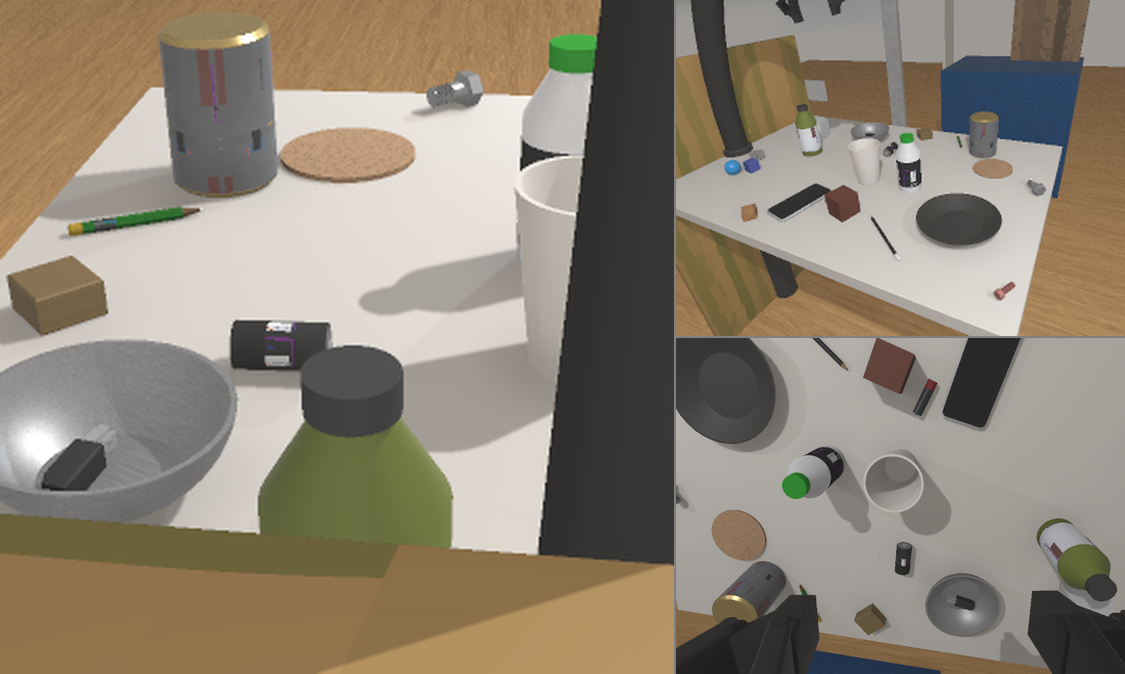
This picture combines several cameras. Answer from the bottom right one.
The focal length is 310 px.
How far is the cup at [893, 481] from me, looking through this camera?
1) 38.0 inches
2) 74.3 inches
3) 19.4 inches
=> 3) 19.4 inches
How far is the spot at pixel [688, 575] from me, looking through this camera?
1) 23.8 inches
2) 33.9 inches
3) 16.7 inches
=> 1) 23.8 inches
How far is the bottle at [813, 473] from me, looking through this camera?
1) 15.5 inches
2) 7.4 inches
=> 1) 15.5 inches
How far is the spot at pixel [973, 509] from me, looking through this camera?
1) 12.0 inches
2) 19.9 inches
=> 2) 19.9 inches
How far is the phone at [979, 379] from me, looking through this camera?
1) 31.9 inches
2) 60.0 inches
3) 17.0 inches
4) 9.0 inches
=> 3) 17.0 inches
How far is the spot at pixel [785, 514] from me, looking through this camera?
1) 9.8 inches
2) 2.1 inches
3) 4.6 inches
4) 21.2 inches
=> 4) 21.2 inches
